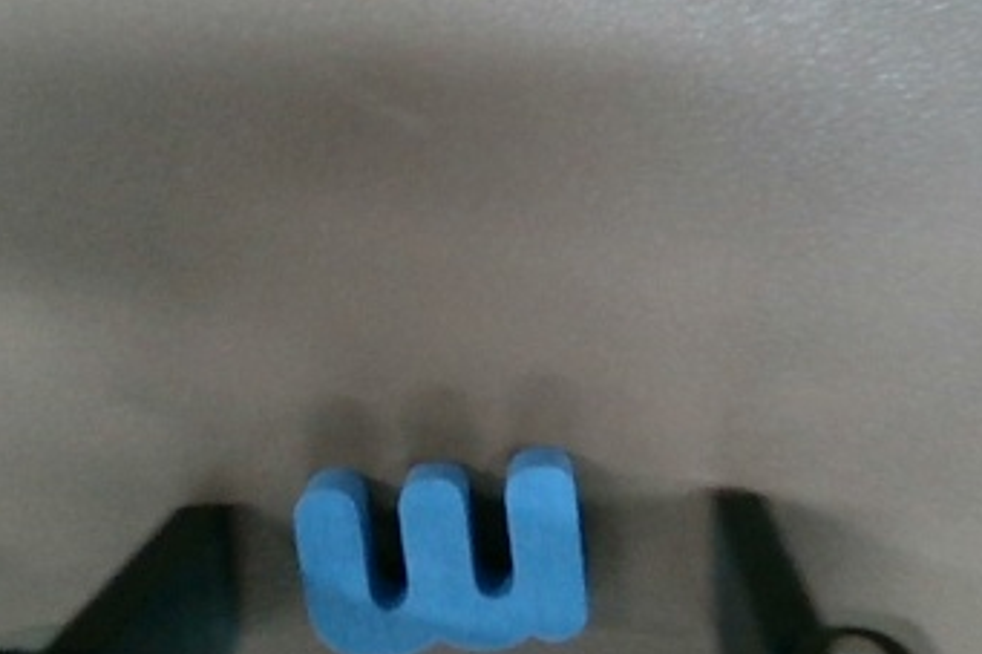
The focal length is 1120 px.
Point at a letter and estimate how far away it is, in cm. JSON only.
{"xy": [447, 563], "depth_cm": 13.9}
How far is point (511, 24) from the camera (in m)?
0.141
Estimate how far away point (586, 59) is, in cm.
14.1
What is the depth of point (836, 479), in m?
0.147
